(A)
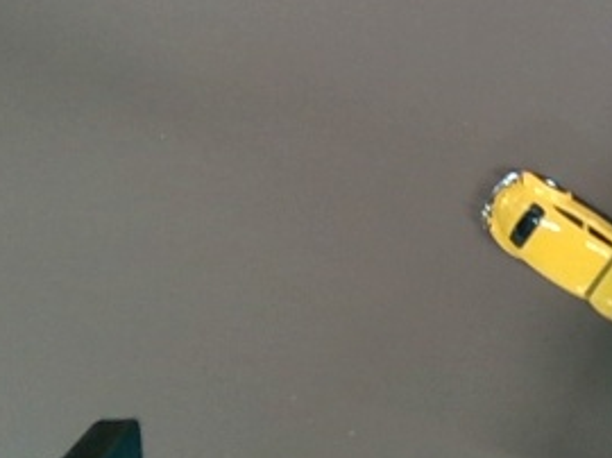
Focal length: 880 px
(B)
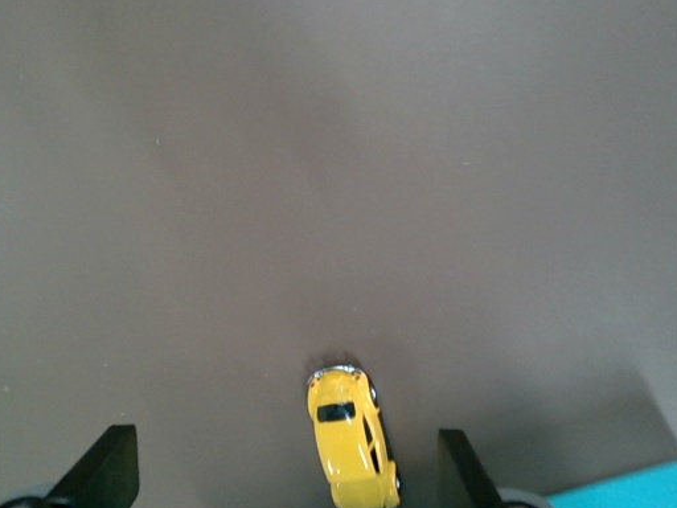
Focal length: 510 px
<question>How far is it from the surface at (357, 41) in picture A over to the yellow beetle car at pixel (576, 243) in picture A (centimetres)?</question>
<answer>The real-world distance between the surface at (357, 41) in picture A and the yellow beetle car at pixel (576, 243) in picture A is approximately 16.6 centimetres.</answer>
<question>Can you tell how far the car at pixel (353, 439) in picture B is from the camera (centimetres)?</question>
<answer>From where the picture was taken, the car at pixel (353, 439) in picture B is about 33.0 centimetres away.</answer>
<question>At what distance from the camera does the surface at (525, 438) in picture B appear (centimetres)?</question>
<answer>The camera sees the surface at (525, 438) in picture B at a depth of 34.1 centimetres.</answer>
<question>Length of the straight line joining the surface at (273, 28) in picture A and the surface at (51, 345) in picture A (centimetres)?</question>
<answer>distance from the surface at (273, 28) in picture A to the surface at (51, 345) in picture A is roughly 25.4 centimetres</answer>
